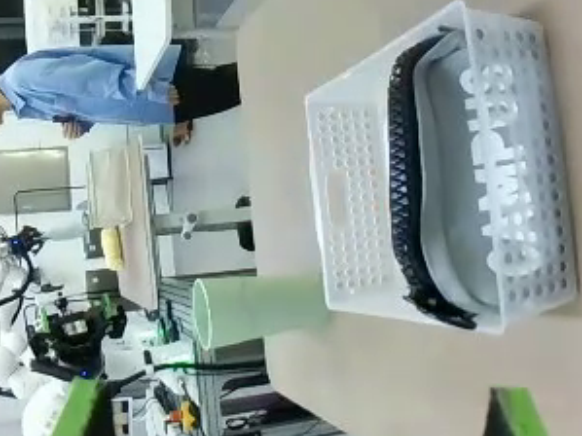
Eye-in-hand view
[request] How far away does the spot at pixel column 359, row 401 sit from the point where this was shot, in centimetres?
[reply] 81.1 centimetres.
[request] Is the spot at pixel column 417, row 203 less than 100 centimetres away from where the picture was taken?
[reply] Yes.
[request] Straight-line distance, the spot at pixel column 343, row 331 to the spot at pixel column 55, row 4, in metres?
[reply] 4.010 metres.
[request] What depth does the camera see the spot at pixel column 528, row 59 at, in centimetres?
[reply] 45.0 centimetres.
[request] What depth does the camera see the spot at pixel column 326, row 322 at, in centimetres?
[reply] 88.6 centimetres.
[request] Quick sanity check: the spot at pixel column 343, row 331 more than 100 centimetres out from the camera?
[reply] No.
